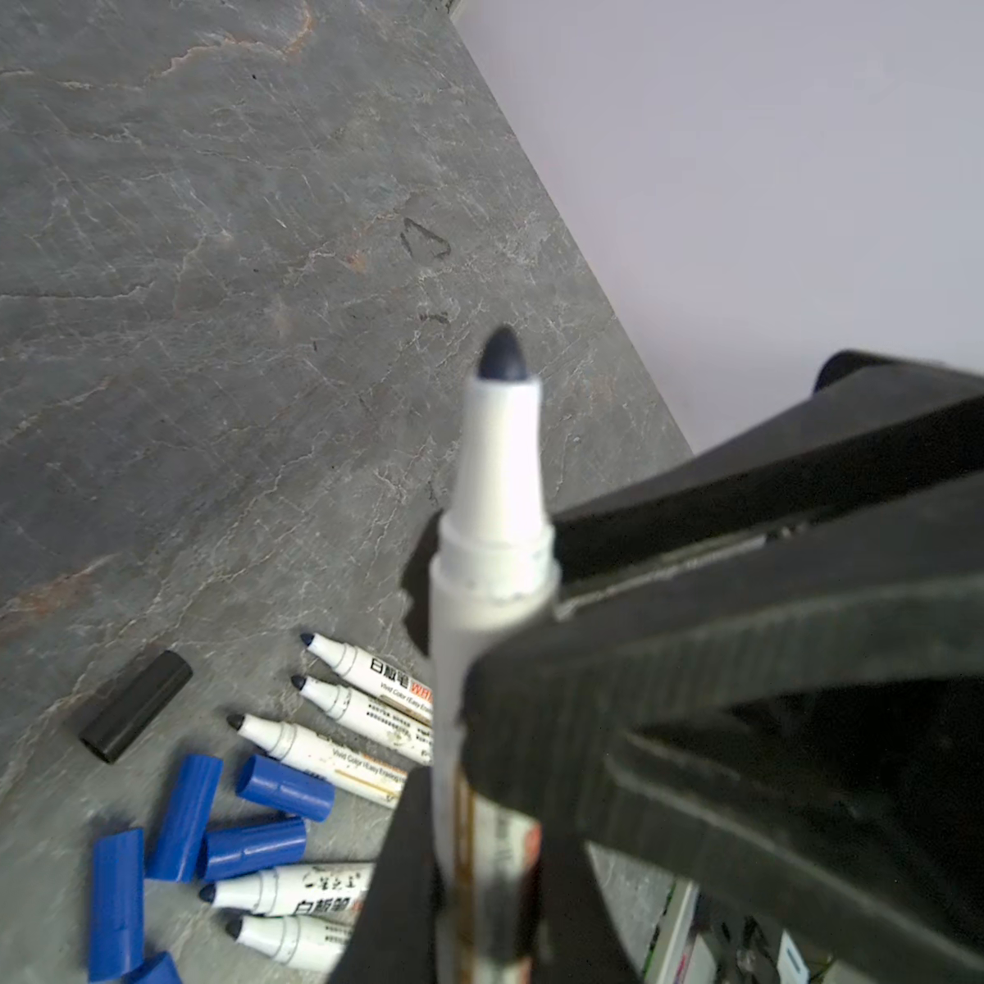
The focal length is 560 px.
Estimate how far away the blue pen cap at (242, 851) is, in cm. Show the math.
Physical span ≈ 3.4 cm
Edge pixels: (199, 858), (306, 841)
Apparent span = sqrt((306 - 199)^2 + (858 - 841)^2) = 108 px
Depth = focal length * physical span / apparent span = 560 * 3.4 / 108 = 17.6 cm
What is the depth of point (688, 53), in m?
0.506
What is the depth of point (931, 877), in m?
0.065
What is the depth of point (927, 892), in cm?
6.4
